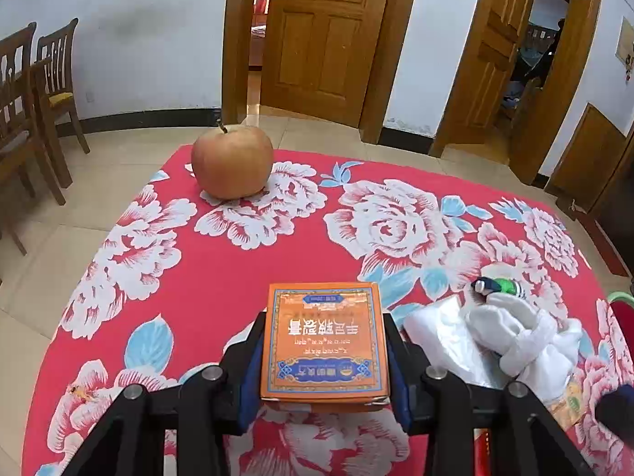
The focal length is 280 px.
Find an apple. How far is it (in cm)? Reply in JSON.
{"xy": [232, 160], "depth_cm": 19.9}
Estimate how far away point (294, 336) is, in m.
0.096
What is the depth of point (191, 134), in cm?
145.6
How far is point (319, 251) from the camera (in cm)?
20.7
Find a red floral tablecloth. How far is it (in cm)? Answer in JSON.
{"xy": [222, 275], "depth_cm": 17.8}
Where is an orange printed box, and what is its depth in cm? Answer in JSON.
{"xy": [325, 343], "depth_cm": 9.4}
